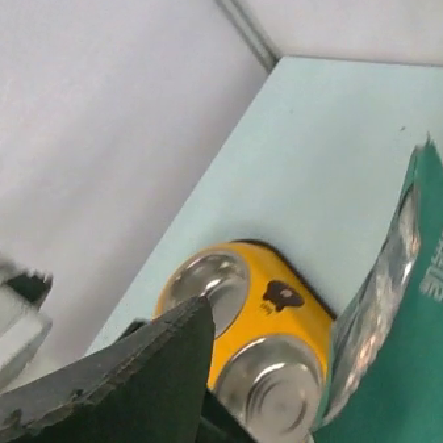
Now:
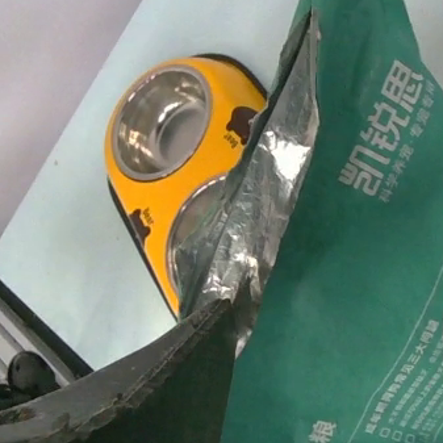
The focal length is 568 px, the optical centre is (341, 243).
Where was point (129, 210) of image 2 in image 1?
hidden
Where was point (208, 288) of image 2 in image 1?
moved
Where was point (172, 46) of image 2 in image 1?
[213, 235]
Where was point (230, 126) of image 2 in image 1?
[266, 297]
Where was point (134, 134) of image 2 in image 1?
hidden
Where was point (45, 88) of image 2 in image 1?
[100, 274]
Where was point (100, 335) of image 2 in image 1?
out of view
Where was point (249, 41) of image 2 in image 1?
[278, 228]
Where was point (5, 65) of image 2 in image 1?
[71, 256]
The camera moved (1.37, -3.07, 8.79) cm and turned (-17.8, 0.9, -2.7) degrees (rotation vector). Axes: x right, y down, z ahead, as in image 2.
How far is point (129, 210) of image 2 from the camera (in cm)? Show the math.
Match in image 1: hidden, so can't triangulate
Depth by eye ≈ 59.2 cm
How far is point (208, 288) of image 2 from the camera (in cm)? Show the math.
Match in image 1: it moved, so can't triangulate
Depth by eye ≈ 14.4 cm
